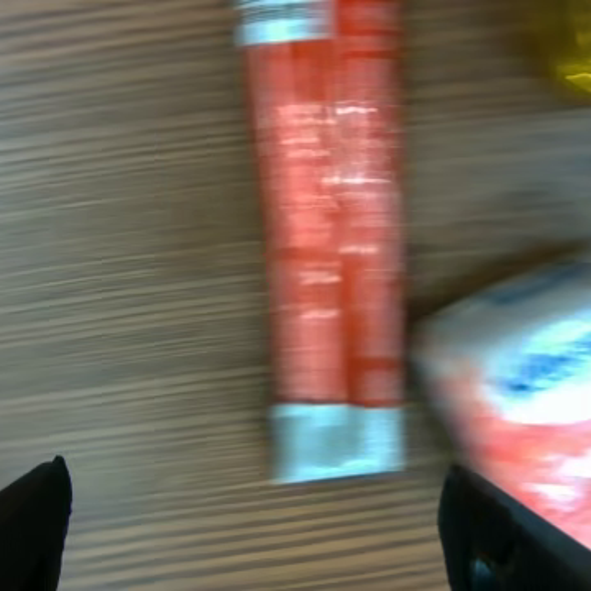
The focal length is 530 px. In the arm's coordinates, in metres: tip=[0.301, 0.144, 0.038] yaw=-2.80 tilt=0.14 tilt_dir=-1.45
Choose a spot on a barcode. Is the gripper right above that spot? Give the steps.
Barcode: pixel (304, 25)
Spot straight below the gripper: (249, 372)
Error right in the picture: about 0.011 m
Error up in the picture: about 0.081 m
Picture right, in the arm's axes = (cos(yaw), sin(yaw)) = (cos(-2.80), sin(-2.80)) = (-0.942, -0.335)
Picture up, in the arm's axes = (-sin(yaw), cos(yaw)) = (0.335, -0.942)
Move = error right * picture right + error up * picture up = 0.011 * (-0.942, -0.335) + 0.081 * (0.335, -0.942) = (0.017, -0.080) m
New position = tip + move = (0.301, 0.144) + (0.017, -0.080) = (0.318, 0.064) m
Length of the move = sqrt(0.017^2 + (-0.080)^2) = 0.082 m
Lined up (within 0.02 m)? 0.082 >= 0.02, so no
